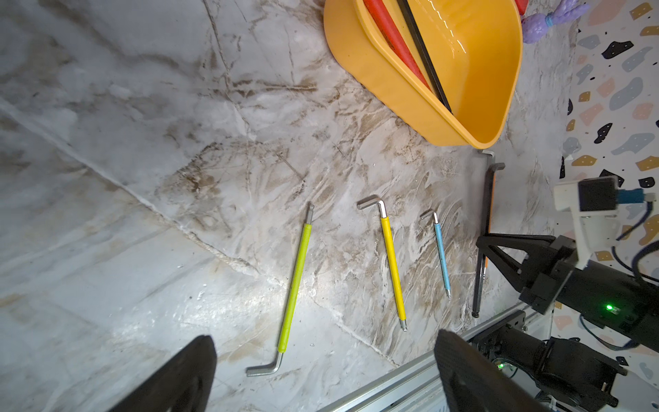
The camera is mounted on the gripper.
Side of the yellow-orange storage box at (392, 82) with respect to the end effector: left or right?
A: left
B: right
B
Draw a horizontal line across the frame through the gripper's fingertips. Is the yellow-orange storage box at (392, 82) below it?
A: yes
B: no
B
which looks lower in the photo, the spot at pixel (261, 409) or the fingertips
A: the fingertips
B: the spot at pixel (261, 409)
B
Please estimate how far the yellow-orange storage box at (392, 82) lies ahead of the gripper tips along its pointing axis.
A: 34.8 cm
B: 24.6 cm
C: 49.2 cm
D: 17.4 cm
D
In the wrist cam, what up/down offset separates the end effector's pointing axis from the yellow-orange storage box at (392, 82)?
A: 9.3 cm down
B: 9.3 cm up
B
